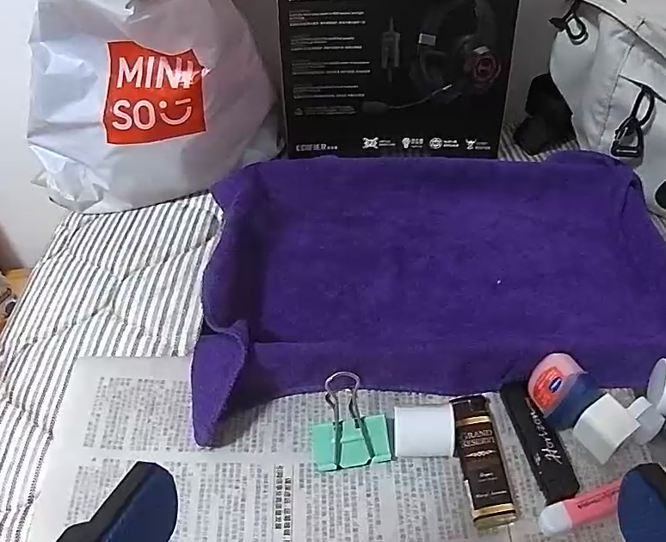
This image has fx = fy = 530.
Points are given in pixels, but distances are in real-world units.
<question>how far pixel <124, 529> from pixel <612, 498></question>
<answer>approx 0.246 m</answer>
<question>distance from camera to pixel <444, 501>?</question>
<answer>The camera is 0.253 m from pixel <444, 501>.</answer>
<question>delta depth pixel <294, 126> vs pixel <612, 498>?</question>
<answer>Just about 0.261 m.</answer>
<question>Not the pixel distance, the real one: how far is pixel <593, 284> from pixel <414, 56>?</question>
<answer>0.249 m</answer>
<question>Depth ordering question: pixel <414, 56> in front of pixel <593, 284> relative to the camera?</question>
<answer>No.</answer>
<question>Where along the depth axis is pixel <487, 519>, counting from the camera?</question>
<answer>Around 0.237 m.</answer>
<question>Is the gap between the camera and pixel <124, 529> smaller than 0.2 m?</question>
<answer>Yes.</answer>
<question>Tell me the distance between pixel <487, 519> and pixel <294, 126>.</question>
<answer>My estimate is 0.383 m.</answer>
